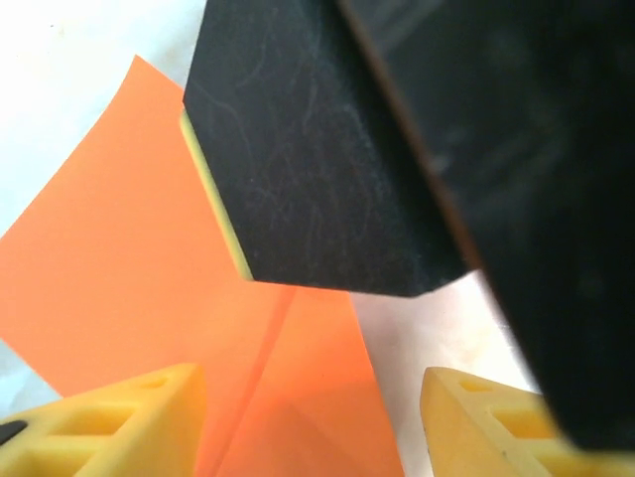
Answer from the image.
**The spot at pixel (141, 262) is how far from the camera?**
Around 13.5 cm.

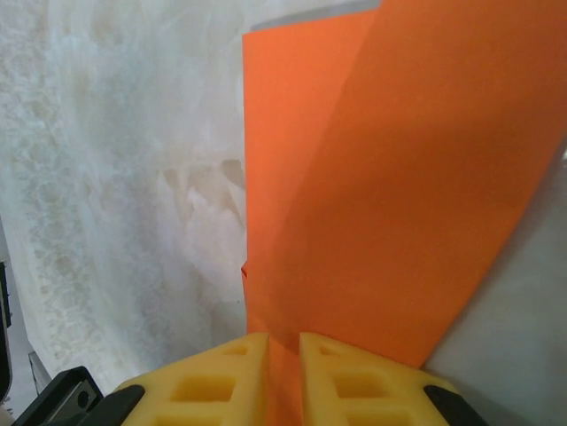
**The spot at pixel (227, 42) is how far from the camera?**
Around 9.3 cm.

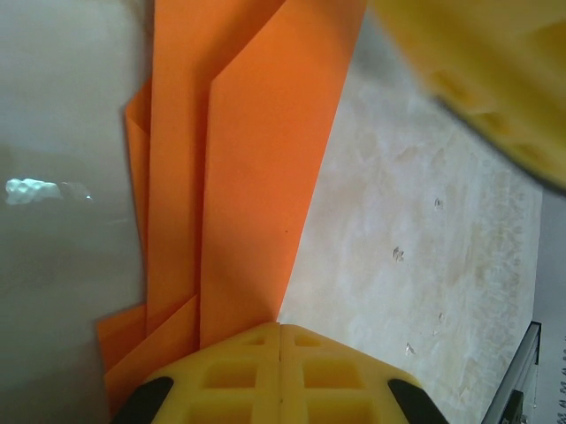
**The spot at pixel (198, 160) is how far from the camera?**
Around 7.6 cm.

